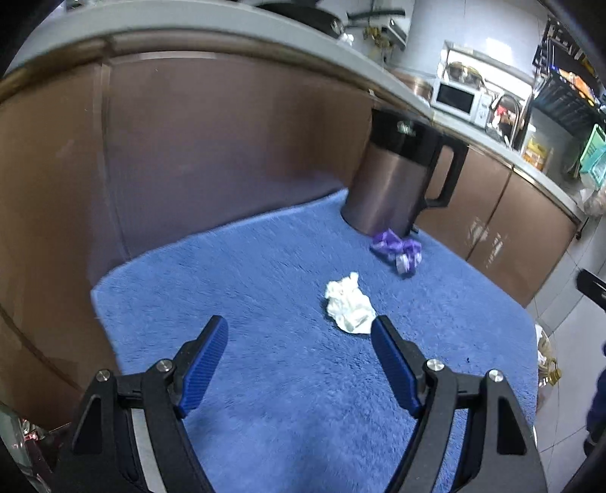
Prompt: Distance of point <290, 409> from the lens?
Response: 6.8 inches

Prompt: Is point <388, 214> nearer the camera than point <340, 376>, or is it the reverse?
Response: point <340, 376>

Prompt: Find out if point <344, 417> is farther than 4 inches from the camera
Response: yes

